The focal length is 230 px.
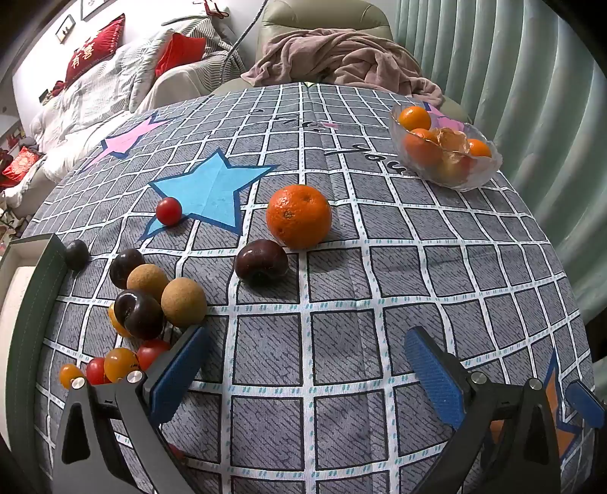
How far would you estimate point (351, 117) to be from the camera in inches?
11.25

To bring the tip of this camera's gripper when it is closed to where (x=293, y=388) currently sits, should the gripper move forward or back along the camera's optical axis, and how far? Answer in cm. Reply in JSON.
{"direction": "back", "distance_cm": 3.4}

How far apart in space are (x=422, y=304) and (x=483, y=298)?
0.170 ft

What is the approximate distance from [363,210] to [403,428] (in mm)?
142

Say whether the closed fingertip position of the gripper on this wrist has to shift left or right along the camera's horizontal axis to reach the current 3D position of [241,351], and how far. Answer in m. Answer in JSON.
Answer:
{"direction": "left", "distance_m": 0.032}

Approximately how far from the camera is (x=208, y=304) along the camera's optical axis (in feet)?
0.400

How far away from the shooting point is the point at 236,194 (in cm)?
17.8

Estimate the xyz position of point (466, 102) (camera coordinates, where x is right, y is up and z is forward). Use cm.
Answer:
(63.8, 62.6, 60.3)

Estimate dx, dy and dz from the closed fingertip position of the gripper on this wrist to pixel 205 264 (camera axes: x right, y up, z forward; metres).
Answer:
(-0.063, 0.032, 0.007)

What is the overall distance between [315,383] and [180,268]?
0.107m

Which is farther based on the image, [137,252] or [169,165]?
[169,165]

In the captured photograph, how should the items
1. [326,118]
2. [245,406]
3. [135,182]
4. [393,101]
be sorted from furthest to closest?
[393,101], [326,118], [135,182], [245,406]

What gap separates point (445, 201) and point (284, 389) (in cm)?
19.3

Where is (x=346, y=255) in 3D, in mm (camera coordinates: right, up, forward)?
(24, 3, 140)

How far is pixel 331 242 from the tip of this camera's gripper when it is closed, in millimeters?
51

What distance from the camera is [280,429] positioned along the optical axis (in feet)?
0.279

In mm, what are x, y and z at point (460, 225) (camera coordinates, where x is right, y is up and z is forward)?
(128, 29, 161)

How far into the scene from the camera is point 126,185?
20.0cm

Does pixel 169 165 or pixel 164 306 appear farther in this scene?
pixel 169 165

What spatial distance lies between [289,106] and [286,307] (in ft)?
1.084

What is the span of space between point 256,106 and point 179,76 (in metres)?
0.586

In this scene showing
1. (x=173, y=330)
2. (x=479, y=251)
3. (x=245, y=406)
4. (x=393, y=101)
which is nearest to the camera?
(x=245, y=406)

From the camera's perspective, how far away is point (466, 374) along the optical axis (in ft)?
0.209

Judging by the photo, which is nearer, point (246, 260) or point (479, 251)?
point (246, 260)

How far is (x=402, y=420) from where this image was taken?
3.35 inches

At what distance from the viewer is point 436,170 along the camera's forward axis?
0.178 m

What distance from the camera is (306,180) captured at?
18.7cm
